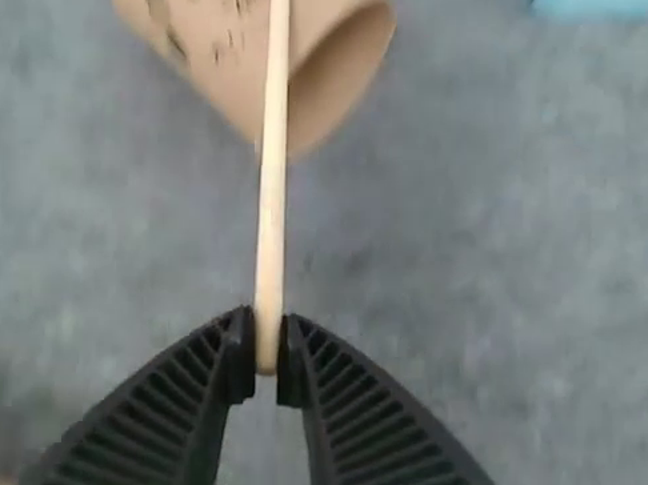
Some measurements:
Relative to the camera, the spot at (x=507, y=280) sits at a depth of 24.7 cm.
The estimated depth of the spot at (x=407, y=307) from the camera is 23.6 cm.
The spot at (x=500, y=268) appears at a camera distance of 24.8 cm.
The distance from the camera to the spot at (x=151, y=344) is 21.4 cm.
